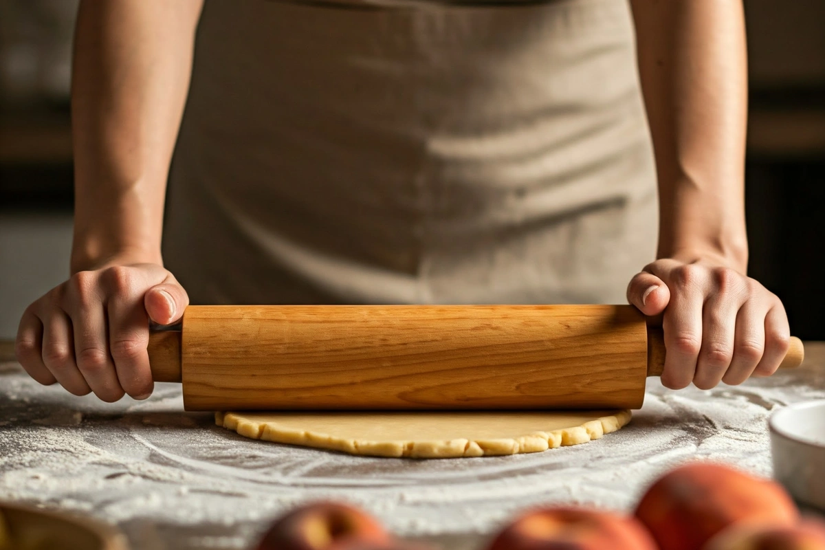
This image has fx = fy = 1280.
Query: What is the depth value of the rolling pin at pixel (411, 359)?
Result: 66.5 cm
